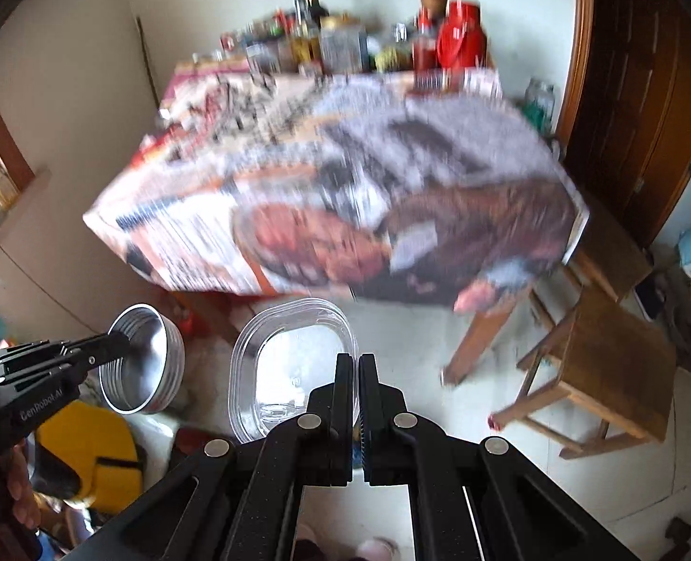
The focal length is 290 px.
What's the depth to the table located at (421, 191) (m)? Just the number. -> 0.259
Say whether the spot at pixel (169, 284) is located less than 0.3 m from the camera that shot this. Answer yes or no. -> no
